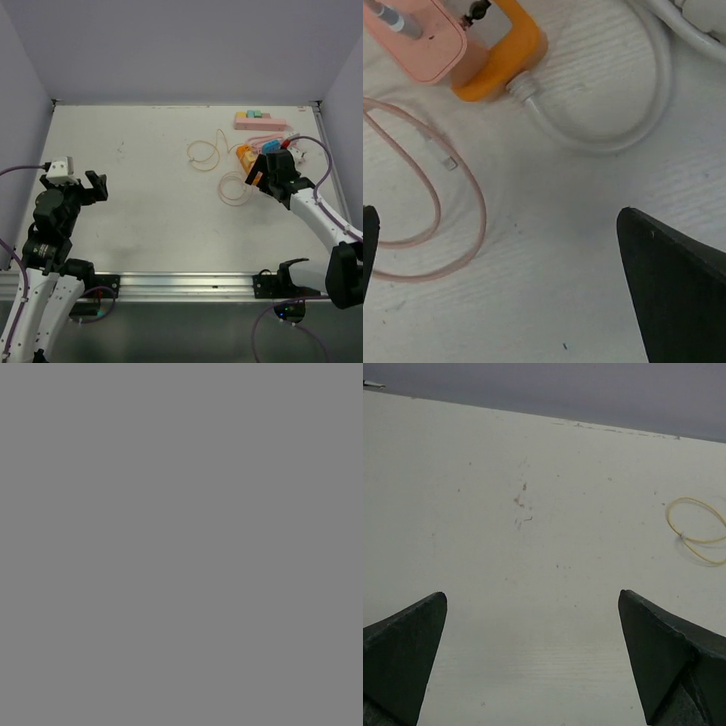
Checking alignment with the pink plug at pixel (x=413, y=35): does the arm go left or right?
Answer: Left
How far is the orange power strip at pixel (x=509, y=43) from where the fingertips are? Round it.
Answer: About 3 inches
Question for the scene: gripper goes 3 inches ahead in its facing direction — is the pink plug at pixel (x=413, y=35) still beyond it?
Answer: No
